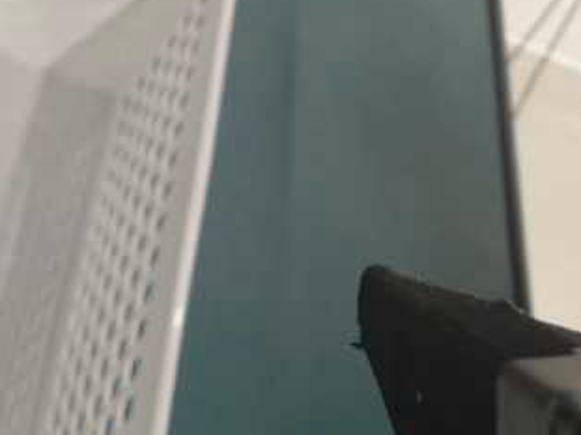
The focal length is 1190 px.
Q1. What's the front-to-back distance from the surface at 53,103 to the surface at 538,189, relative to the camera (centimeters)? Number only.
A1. 132.6

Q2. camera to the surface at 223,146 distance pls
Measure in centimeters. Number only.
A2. 59.9

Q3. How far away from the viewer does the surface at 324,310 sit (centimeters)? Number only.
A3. 57.1

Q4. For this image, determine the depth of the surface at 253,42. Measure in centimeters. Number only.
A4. 65.0

